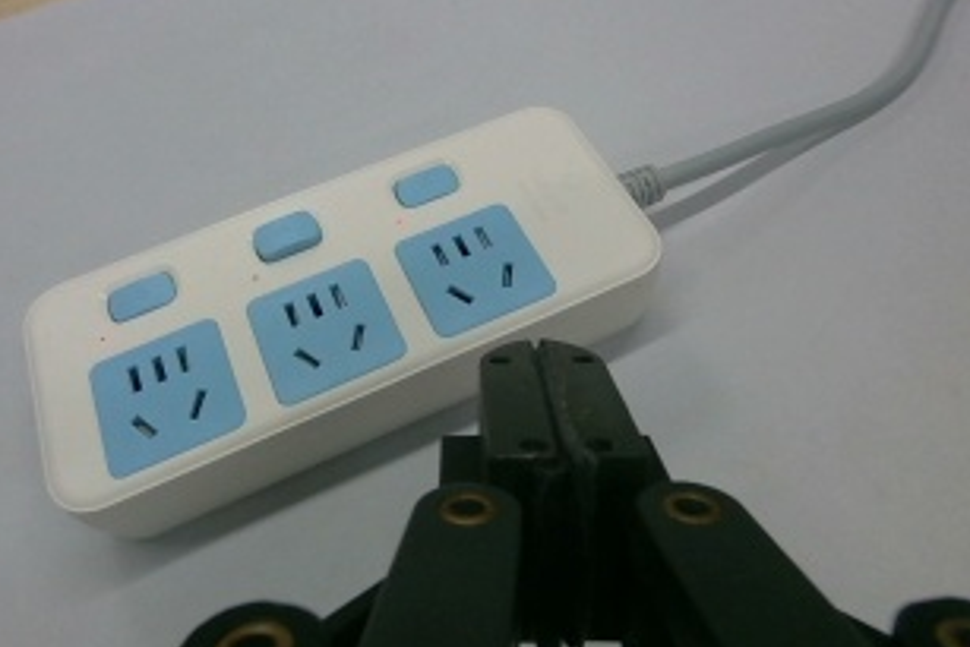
Operator: how wide the power strip at pixel <292, 329> is? A rough figure will do.
Robot: My estimate is 73 millimeters.
Operator: What does the power strip at pixel <292, 329> measure lengthwise? A rough figure will do.
Robot: About 164 millimeters.
